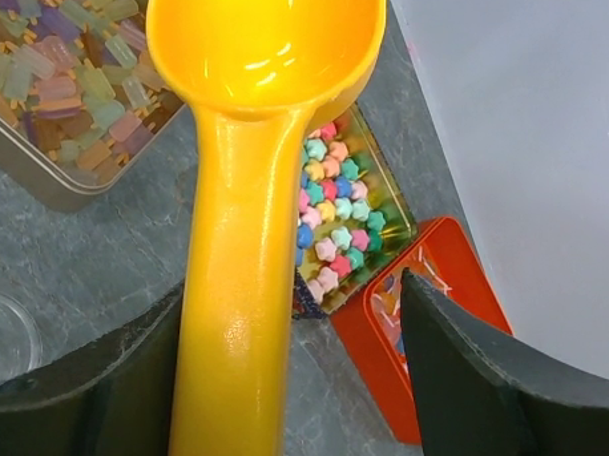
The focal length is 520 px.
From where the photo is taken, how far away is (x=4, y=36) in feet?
1.200

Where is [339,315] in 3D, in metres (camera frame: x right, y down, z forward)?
(0.034, 0.084, 0.500)

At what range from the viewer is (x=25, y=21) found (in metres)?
0.377

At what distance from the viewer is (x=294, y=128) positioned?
12.0 centimetres

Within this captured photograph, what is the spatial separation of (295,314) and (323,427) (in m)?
0.111

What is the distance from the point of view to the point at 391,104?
2.139 feet

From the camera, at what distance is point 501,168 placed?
0.665 meters

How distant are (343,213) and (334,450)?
22.6 cm

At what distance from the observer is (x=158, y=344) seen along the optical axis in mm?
103

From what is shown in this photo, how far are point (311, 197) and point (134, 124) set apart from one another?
0.179 meters

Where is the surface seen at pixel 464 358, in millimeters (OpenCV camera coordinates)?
(29, 24, 94)

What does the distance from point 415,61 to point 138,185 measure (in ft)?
1.468

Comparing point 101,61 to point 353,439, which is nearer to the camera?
point 101,61

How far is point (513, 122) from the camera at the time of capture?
25.17 inches

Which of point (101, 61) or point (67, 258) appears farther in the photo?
point (101, 61)

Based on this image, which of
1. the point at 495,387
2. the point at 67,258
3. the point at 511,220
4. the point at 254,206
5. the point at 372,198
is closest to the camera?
the point at 495,387

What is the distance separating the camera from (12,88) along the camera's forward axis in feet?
1.184

